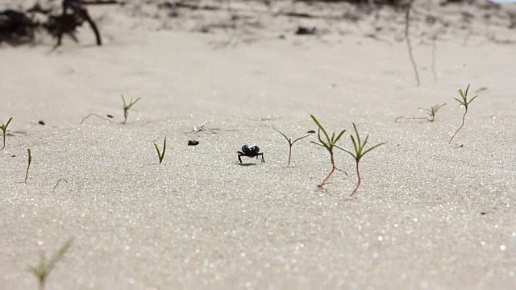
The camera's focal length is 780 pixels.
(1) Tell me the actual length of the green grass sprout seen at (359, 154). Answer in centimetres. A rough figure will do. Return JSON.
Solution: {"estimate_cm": 4}
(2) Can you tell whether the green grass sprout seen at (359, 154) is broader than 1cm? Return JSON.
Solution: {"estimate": true}
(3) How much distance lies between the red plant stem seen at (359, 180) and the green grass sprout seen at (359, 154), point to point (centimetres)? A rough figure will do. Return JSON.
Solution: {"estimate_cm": 2}
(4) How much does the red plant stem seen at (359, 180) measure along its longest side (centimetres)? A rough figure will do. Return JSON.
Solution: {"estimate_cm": 2}
